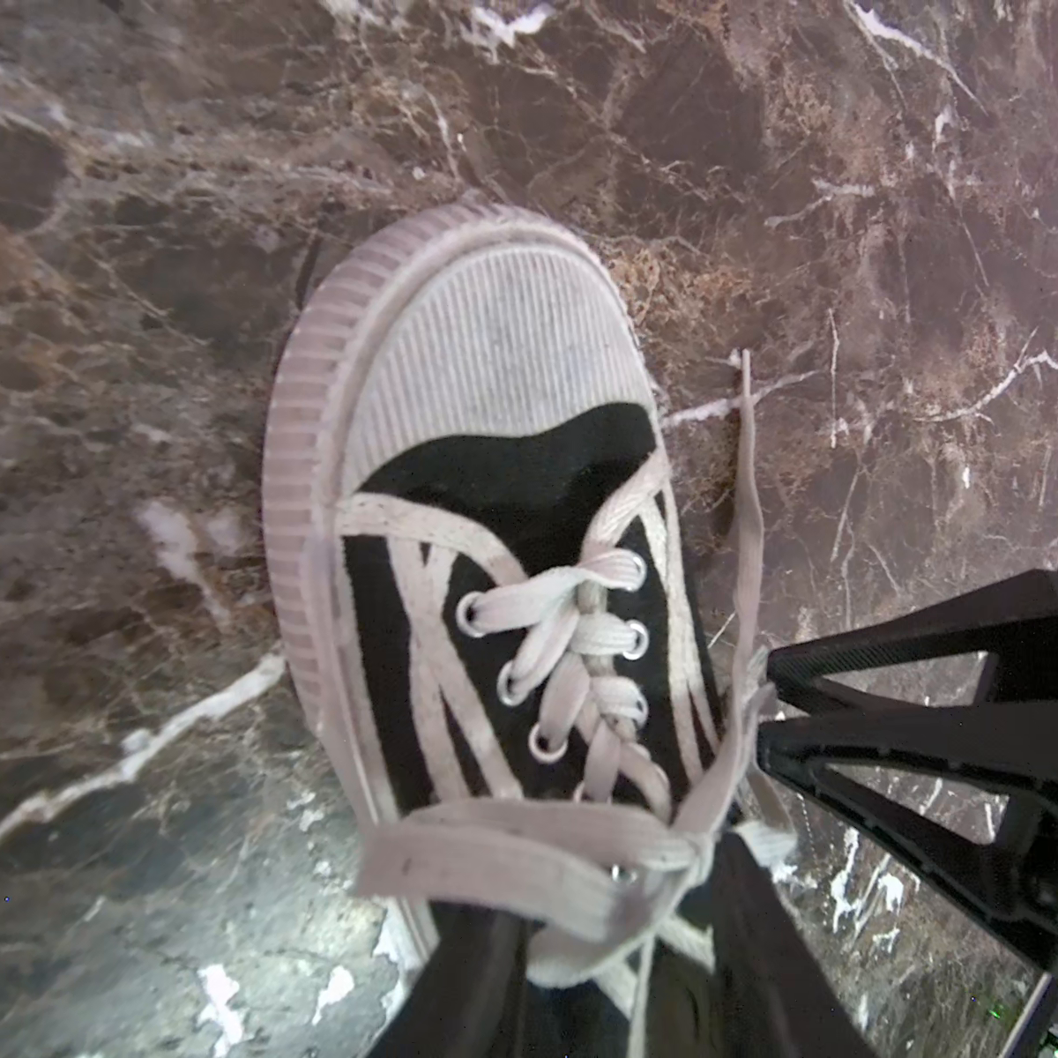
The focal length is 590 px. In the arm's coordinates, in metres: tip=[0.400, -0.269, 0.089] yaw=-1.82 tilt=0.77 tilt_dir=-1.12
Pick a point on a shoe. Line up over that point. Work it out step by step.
Shoe: at (531, 736)
Going straight down, the gripper lands at: (610, 871)
Gap right in the image ≈ 0.006 m, ignoring height (the point only appears left of the landing spot because of the viewpoint)
Gap up in the image ≈ 0.010 m
Image right, in the arm's axes = (cos(yaw), sin(yaw)) = (cos(-1.82), sin(-1.82)) = (-0.247, -0.969)
Image up, in the arm's axes = (-sin(yaw), cos(yaw)) = (0.969, -0.247)
Move = gap right × image right + gap up × image up = 0.006 × (-0.247, -0.969) + 0.010 × (0.969, -0.247) = (0.008, -0.008) m
Target = tip + move = (0.400, -0.269) + (0.008, -0.008) = (0.408, -0.277) m
Length of the move = √(0.008² + (-0.008)²) = 0.011 m
Lined up to begin with (within 0.02 m)? 0.011 < 0.02, so yes
